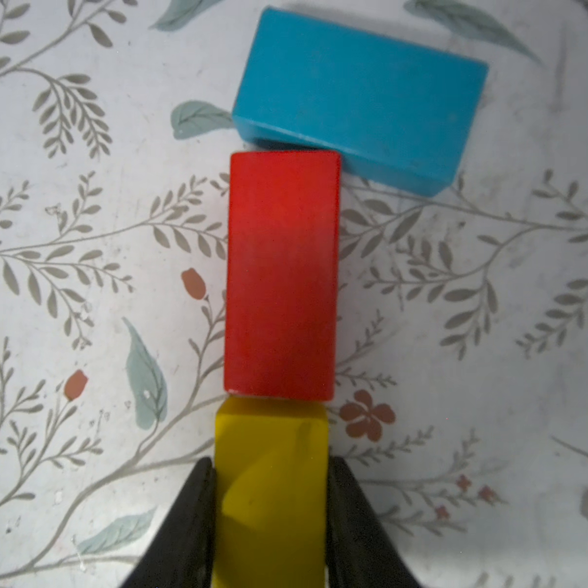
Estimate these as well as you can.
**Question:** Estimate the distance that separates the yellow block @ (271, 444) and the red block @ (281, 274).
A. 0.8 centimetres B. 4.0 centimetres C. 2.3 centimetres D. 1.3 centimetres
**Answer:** B. 4.0 centimetres

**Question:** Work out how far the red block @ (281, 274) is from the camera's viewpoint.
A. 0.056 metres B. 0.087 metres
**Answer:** B. 0.087 metres

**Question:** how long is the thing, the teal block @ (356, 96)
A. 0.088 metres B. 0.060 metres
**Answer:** B. 0.060 metres

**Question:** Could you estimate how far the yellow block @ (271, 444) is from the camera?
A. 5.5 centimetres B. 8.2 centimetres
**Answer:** B. 8.2 centimetres

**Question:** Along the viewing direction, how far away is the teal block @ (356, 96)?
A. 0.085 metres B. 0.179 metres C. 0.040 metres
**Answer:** A. 0.085 metres

